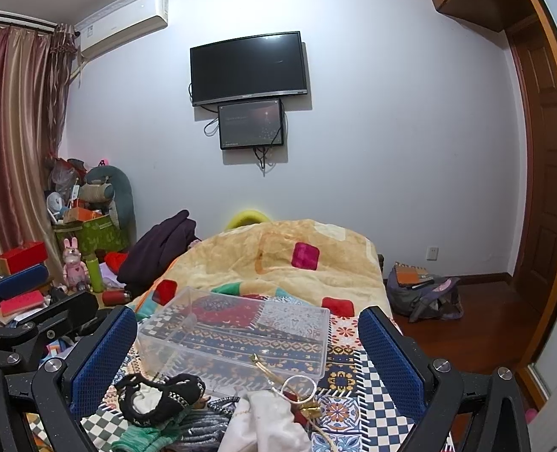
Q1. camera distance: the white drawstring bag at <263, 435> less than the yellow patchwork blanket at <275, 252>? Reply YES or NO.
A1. YES

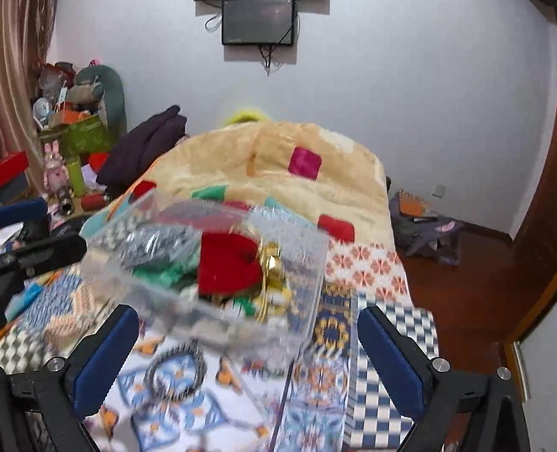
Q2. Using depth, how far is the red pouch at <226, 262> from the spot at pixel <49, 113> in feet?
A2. About 6.4 ft apart.

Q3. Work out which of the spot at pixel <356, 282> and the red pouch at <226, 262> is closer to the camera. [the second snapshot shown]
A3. The red pouch at <226, 262> is closest.

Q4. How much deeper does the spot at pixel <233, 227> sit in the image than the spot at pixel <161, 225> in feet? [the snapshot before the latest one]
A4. Something like 2.0 ft.

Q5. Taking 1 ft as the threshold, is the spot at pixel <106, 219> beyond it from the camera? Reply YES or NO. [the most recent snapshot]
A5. YES

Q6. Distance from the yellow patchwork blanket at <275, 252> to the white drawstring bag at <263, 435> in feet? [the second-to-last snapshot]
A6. 2.2 ft or so.

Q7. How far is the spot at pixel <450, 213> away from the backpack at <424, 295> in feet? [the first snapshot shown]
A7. approx 2.2 ft

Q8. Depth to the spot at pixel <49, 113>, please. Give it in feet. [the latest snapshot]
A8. That's 3.9 ft.

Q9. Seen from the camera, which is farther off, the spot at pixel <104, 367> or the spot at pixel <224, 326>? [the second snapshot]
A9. It would be the spot at pixel <224, 326>.

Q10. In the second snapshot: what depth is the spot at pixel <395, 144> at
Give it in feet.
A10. Depth: 4.7 ft.

